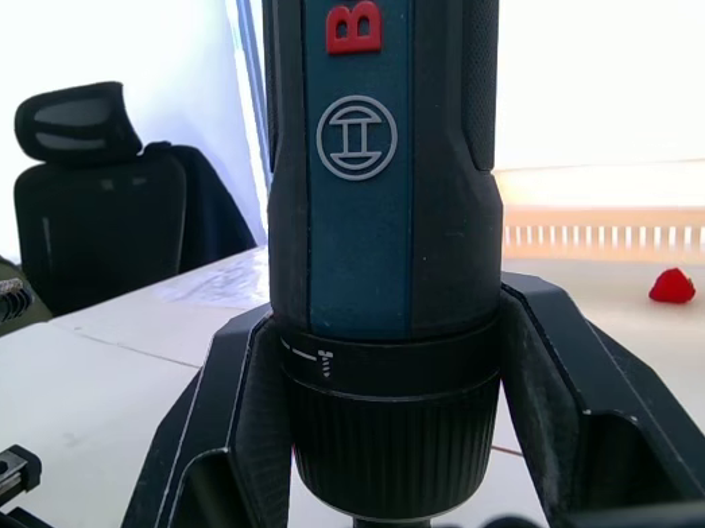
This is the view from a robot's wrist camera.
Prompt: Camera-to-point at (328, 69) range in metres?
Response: 0.071 m from the camera.

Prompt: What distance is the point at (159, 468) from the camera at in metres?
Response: Looks like 0.060 m.

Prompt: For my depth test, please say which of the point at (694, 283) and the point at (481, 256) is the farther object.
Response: The point at (694, 283) is the more distant one.

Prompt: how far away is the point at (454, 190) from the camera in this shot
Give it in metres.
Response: The camera is 0.073 m from the point at (454, 190).

